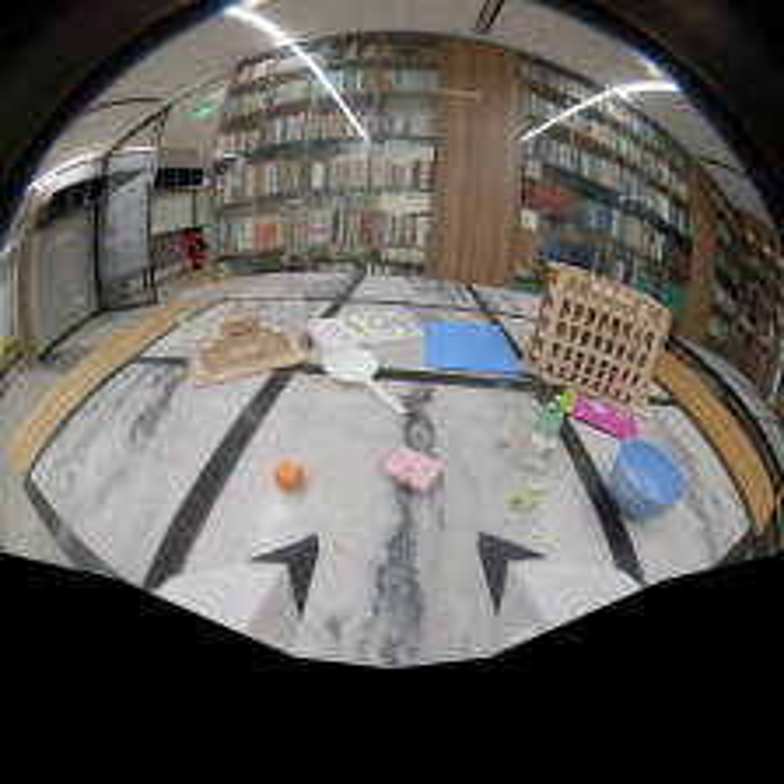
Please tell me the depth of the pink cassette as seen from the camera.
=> The depth is 15.4 inches.
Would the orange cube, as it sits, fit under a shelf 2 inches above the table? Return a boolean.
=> true
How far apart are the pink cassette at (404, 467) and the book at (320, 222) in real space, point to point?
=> Estimated: 91.2 inches.
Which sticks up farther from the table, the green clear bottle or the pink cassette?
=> The green clear bottle is taller.
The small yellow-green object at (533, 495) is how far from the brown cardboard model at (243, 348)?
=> About 25.1 inches.
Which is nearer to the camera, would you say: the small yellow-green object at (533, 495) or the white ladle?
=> Pretty sure it's the small yellow-green object.
